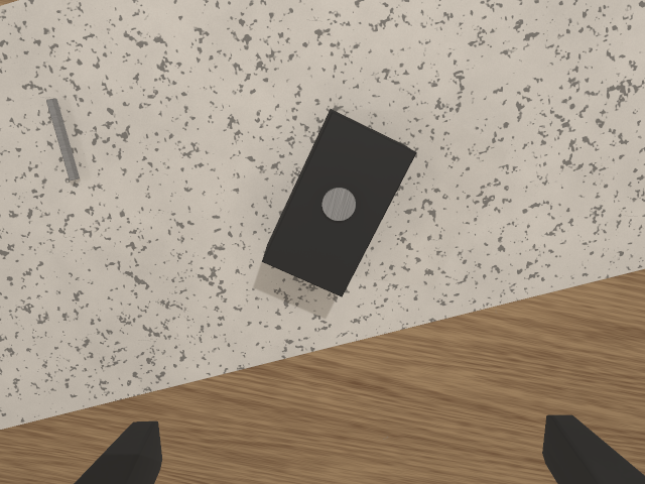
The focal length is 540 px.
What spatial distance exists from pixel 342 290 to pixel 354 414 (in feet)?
0.371

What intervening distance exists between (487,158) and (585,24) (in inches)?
3.52

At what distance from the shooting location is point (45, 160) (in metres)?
0.320

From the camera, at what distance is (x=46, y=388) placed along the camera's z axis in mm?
362

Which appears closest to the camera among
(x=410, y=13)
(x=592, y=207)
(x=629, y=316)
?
(x=410, y=13)

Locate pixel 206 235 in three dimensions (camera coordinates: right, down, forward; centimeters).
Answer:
(-7.2, -0.4, 33.4)

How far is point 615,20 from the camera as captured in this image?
302 mm

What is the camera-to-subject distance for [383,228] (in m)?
0.334

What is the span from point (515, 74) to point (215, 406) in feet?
0.934

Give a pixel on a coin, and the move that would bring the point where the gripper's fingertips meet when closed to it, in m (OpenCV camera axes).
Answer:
(339, 204), offset (0.003, -0.059, 0.183)

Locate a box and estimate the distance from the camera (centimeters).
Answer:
(328, 168), 28.6 centimeters

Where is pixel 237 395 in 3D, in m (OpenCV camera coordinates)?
(-0.058, 0.104, 0.366)

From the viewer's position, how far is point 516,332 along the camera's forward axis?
13.97 inches

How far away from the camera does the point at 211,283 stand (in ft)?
1.124

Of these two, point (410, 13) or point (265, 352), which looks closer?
point (410, 13)

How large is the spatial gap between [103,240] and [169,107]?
3.66 inches

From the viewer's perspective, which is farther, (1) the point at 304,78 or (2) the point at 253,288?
(2) the point at 253,288

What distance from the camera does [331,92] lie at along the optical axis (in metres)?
0.311

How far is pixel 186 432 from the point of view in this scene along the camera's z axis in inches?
14.69
